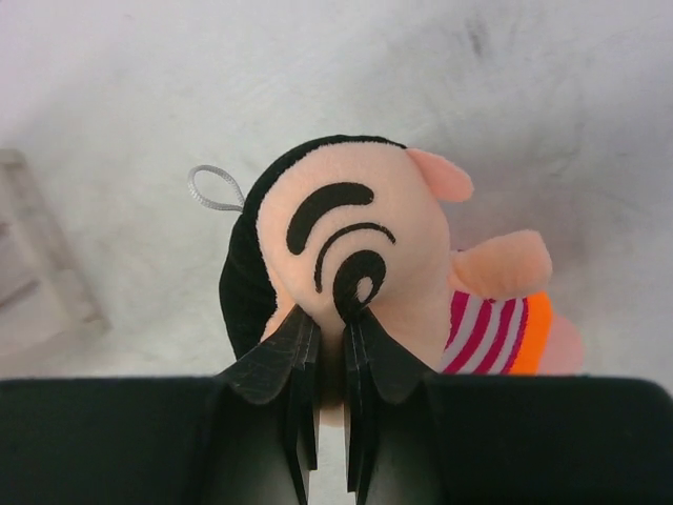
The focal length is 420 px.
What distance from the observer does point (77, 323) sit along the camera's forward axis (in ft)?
1.152

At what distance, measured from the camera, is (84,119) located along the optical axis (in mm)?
343

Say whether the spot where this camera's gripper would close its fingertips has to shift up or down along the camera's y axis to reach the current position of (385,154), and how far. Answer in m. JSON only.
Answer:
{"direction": "up", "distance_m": 0.049}

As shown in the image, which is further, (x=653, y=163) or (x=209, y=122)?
(x=209, y=122)

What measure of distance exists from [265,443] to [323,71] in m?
0.265

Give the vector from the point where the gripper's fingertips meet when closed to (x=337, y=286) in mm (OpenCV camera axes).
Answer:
(4, -9, -30)

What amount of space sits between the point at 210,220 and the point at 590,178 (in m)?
0.260

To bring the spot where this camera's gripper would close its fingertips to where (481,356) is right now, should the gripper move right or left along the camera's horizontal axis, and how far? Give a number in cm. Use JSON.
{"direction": "right", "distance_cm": 6.4}

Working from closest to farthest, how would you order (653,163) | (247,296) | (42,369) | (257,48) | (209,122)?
(247,296) < (653,163) < (257,48) < (209,122) < (42,369)

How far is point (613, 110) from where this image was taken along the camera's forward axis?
23.0 cm

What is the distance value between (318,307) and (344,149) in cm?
4.9

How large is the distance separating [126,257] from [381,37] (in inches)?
10.57

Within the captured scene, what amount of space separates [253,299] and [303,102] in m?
0.182

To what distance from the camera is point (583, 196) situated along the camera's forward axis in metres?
0.242

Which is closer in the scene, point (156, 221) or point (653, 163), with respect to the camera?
point (653, 163)

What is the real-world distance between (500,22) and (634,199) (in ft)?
0.421

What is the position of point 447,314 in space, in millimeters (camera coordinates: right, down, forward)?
(41, 23, 149)

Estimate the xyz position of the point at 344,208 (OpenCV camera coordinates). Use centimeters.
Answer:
(0.3, -1.2, 12.2)

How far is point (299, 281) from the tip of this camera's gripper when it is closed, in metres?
0.032

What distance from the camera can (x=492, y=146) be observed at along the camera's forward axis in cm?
25.2

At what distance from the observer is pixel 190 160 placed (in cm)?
31.9

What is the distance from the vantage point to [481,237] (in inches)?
10.36

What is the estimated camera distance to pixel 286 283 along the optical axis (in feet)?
0.400

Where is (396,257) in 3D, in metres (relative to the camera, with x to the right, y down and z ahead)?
(0.019, 0.002, 0.127)

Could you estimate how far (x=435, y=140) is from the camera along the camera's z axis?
0.858 ft

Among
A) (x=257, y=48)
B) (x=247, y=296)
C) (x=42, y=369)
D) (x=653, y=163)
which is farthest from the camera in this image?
(x=42, y=369)

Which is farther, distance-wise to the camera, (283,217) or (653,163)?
(653,163)
